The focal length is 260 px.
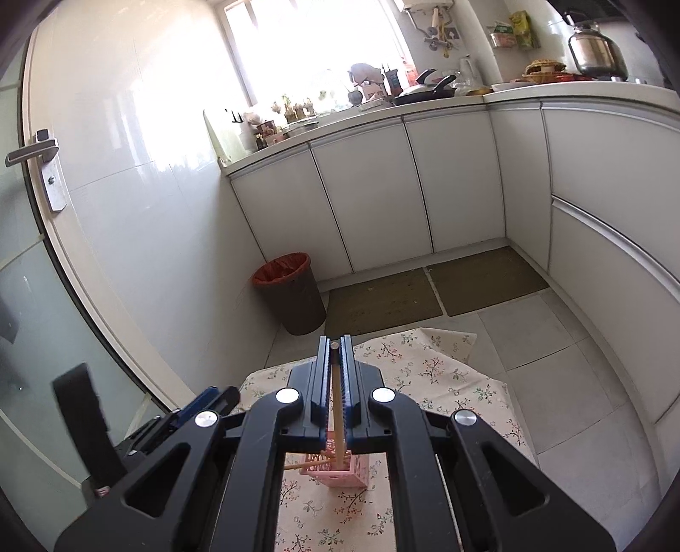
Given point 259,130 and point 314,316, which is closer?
point 314,316

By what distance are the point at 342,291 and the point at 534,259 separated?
944 mm

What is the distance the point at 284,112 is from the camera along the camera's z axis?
1.40 metres

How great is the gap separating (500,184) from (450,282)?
20.95 inches

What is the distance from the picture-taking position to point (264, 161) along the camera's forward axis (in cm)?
102.9

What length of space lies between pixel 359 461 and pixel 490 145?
48.20 inches

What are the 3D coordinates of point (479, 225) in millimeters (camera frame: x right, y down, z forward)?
(693, -266, 1110)

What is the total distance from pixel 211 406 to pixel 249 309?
0.92 meters

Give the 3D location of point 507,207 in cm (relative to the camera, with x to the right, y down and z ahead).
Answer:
(81.2, -34.6, 100.8)

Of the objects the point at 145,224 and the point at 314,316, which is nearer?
the point at 145,224

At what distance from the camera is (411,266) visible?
4.194 ft

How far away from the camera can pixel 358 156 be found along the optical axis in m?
1.00

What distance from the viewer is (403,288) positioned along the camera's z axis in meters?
1.20

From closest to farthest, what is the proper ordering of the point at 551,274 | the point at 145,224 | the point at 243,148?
1. the point at 145,224
2. the point at 551,274
3. the point at 243,148

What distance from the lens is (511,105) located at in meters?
0.63

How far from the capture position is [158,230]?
64.1 cm

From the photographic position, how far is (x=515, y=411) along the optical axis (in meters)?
0.53
